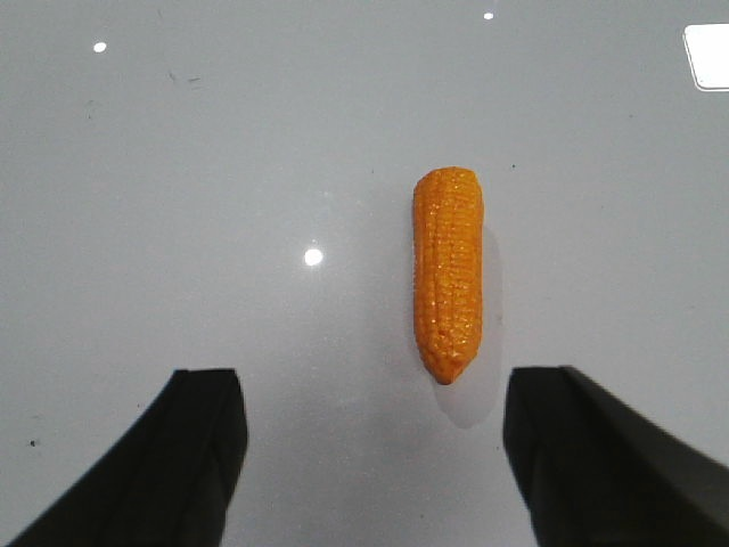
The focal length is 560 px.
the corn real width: 3.7 centimeters
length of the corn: 13.1 centimeters
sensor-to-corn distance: 33.2 centimeters
